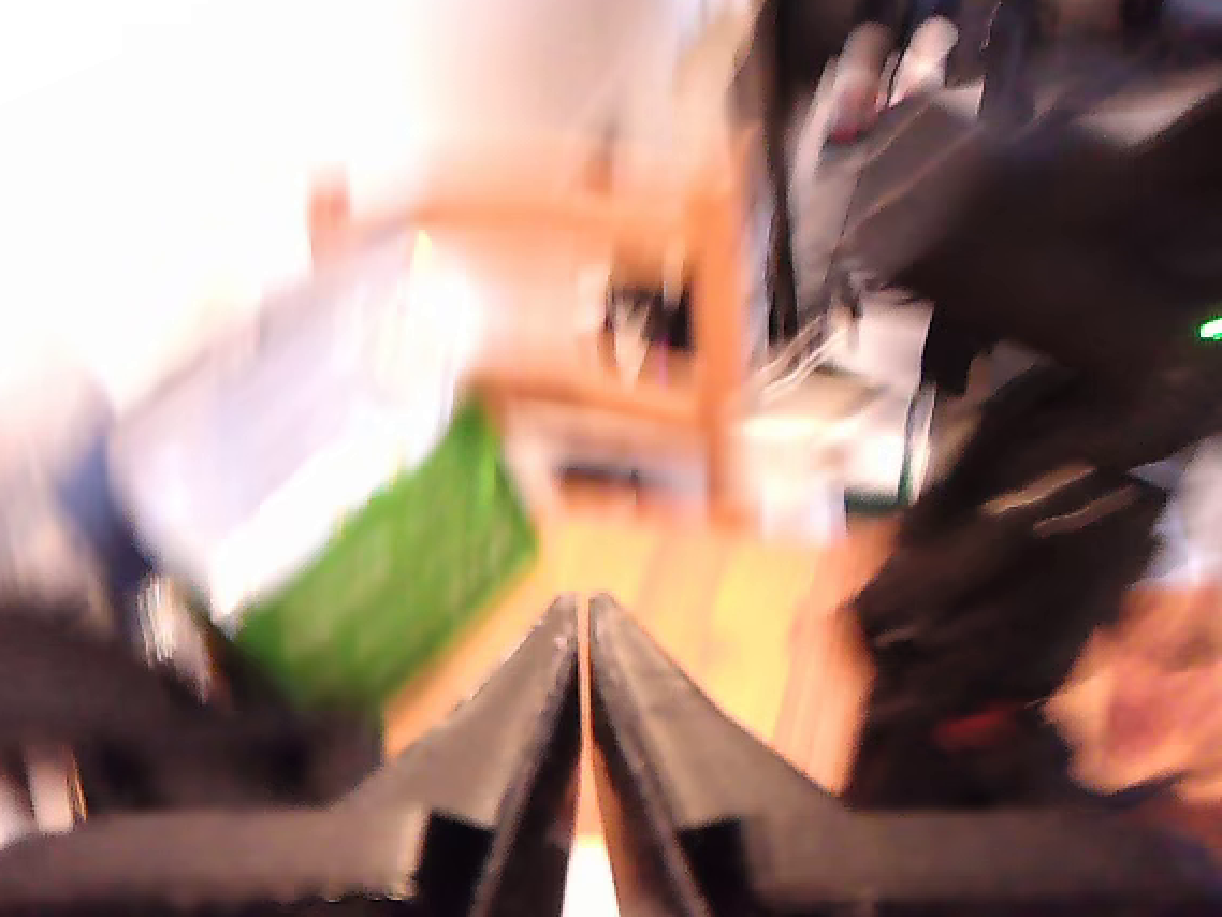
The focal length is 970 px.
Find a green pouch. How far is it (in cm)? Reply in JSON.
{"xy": [396, 572], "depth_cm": 49.5}
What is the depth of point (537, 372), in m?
0.687
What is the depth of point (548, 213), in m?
0.624
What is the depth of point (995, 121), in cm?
21.0
